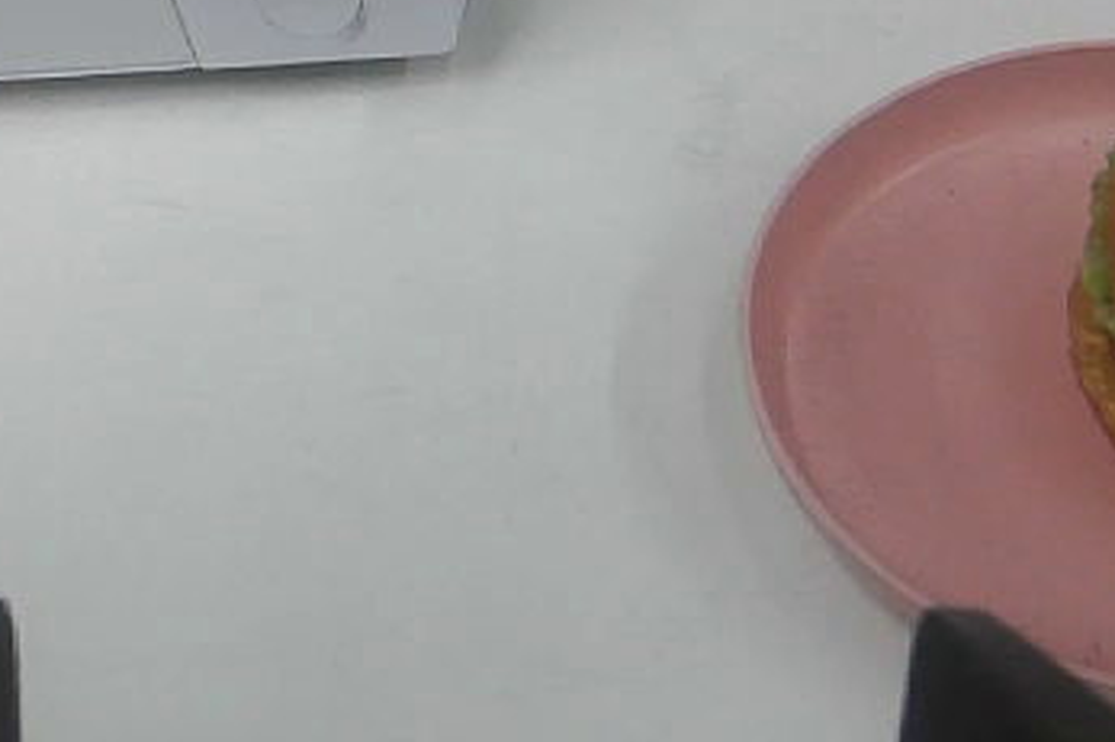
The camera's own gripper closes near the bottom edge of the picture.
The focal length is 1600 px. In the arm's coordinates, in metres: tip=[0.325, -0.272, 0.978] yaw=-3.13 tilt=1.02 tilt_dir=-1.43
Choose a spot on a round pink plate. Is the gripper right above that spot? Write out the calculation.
Round pink plate: pixel (949, 364)
Where the gripper would land: below the picture
Gap right in the picture ≈ 0.084 m
Gap up in the picture ≈ 0.195 m
Picture right, in the arm's axes = (cos(yaw), sin(yaw)) = (cos(-3.13), sin(-3.13)) = (-1.000, -0.012)
Picture up, in the arm's axes = (-sin(yaw), cos(yaw)) = (0.012, -1.000)
Move = gap right × picture right + gap up × picture up = 0.084 × (-1.000, -0.012) + 0.195 × (0.012, -1.000) = (-0.082, -0.196) m
Goal = tip + move = (0.325, -0.272) + (-0.082, -0.196) = (0.243, -0.468) m
Distance to move = √((-0.082)² + (-0.196)²) = 0.212 m
Lined up (within 0.02 m)? 0.212 ≥ 0.02, so no
